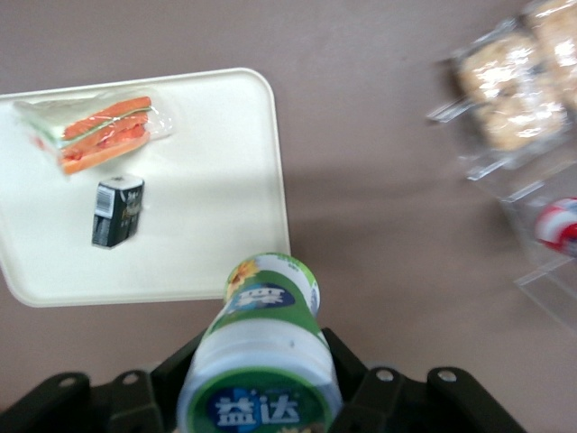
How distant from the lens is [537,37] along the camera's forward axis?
0.313m

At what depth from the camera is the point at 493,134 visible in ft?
1.067

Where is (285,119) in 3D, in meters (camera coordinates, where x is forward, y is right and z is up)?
(0.384, -0.008, 0.108)

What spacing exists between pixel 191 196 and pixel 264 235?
99 millimetres

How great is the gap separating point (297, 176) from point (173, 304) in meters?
0.241

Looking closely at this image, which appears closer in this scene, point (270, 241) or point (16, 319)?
point (270, 241)

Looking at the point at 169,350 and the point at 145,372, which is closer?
the point at 145,372

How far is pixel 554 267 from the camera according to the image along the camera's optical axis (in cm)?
41.2

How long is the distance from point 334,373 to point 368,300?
34.9 cm

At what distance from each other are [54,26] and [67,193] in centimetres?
18.6

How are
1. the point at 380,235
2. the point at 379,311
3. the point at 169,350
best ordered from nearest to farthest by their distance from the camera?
the point at 380,235 → the point at 379,311 → the point at 169,350

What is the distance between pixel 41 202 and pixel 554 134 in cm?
57.6

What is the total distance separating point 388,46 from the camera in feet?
1.163

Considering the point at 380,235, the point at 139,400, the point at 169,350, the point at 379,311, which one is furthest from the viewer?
the point at 169,350

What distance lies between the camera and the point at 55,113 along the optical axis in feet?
1.052

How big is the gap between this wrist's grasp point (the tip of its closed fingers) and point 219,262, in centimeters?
29.5

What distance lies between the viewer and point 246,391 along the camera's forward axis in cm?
10.4

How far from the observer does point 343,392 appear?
95mm

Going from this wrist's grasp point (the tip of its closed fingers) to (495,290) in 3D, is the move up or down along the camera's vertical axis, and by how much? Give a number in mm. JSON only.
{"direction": "down", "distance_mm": 37}

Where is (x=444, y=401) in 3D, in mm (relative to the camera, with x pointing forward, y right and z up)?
(91, 40, -49)

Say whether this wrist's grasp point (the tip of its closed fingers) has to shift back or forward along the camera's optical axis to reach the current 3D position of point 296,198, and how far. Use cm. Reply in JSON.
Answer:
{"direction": "forward", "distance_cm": 25.5}

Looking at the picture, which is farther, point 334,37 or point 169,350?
point 169,350

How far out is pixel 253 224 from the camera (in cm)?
42.0

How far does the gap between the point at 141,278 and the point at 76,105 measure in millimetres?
223

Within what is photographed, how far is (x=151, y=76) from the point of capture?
37.9 centimetres

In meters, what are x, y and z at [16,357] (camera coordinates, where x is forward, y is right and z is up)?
(0.510, -0.408, -0.208)

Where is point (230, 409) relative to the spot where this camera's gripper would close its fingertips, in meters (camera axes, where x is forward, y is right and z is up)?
(-0.049, -0.009, -0.006)
